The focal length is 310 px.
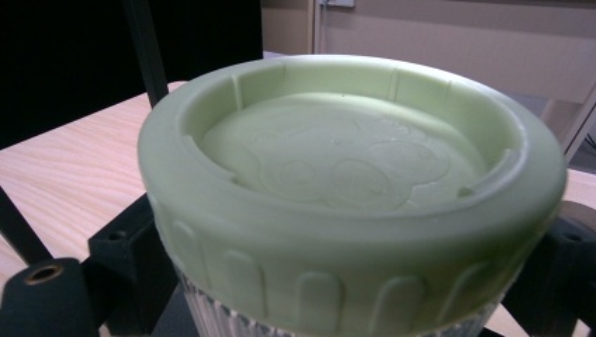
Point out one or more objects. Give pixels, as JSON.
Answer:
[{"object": "pale green lid", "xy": [352, 174]}]

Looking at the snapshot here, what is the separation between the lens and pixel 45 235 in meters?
0.239

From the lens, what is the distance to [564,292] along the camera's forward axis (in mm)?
69

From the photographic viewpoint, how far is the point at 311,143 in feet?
0.269

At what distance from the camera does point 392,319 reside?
50mm

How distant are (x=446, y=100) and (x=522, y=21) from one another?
1.371 metres

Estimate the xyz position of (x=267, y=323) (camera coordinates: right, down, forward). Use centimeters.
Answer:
(-0.5, 2.7, 5.3)

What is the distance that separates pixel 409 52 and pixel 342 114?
141.5cm

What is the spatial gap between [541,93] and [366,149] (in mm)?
1479

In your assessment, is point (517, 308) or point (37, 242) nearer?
point (517, 308)

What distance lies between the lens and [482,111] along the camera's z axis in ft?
0.261

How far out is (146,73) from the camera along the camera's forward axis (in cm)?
18.5

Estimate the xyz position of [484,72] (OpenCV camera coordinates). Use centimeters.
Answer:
(76.1, -39.2, 123.7)

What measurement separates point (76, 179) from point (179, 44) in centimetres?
93.3

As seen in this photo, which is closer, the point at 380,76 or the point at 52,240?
the point at 380,76

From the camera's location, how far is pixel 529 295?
2.88 inches

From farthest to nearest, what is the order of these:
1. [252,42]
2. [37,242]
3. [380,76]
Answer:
[252,42]
[37,242]
[380,76]

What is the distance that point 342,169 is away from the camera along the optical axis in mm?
77
